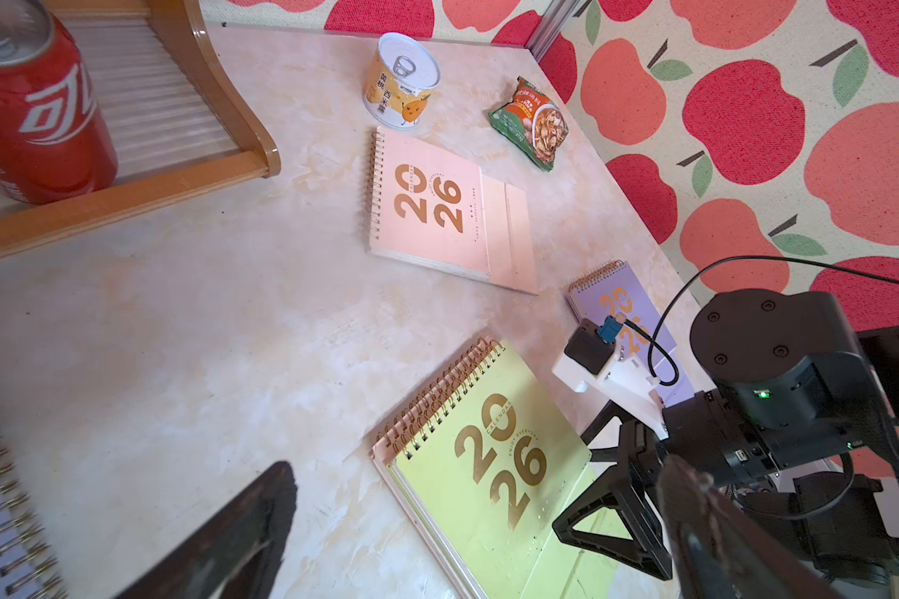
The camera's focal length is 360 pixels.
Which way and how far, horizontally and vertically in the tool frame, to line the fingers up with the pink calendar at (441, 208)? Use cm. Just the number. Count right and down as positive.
(-3.3, 3.2)

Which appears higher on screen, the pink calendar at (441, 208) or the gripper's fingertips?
The pink calendar at (441, 208)

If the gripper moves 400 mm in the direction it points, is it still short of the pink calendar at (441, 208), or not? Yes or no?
No

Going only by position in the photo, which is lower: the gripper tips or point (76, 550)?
Point (76, 550)

